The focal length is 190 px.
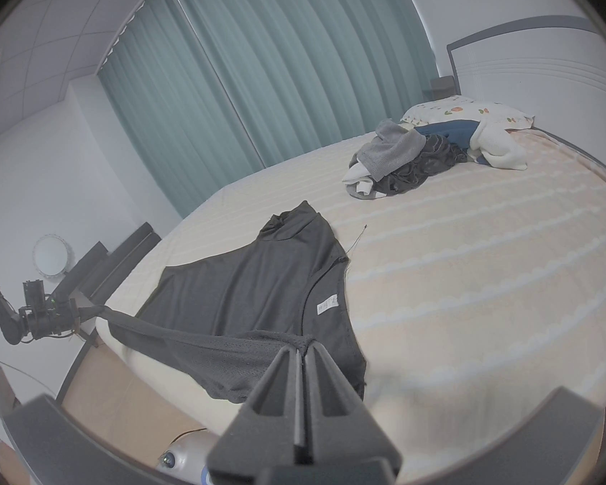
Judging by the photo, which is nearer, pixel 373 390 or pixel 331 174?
pixel 373 390

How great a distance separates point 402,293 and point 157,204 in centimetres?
288.6

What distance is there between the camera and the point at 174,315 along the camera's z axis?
14.24 inches

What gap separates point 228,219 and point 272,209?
23.5cm

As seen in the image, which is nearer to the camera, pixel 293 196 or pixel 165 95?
pixel 293 196

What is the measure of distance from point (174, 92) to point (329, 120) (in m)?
1.600

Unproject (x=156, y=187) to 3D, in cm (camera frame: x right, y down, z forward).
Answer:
(-199.3, -76.2, 208.2)

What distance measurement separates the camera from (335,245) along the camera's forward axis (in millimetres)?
335

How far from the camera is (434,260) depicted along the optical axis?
9.08 inches

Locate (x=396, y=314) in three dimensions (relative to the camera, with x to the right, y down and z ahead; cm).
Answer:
(11.1, 8.4, 19.9)

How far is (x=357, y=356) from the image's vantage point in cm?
17.1

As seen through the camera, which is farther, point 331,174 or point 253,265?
point 331,174

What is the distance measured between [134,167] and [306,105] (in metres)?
2.278

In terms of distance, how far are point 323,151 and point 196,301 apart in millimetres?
1044

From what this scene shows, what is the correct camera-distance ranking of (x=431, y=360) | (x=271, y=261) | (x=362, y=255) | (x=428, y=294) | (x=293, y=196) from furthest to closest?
(x=293, y=196) → (x=271, y=261) → (x=362, y=255) → (x=428, y=294) → (x=431, y=360)

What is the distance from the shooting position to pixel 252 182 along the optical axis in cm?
115.2

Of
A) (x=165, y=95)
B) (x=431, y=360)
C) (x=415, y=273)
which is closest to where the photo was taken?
(x=431, y=360)

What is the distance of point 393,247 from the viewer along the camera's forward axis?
284 millimetres

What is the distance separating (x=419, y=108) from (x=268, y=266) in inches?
45.88

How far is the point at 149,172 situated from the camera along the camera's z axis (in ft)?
6.460

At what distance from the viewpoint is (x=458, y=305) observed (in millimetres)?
170

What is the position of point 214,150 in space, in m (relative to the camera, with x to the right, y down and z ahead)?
(-0.911, -0.951, 1.696)

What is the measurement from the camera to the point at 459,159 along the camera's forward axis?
0.394 metres
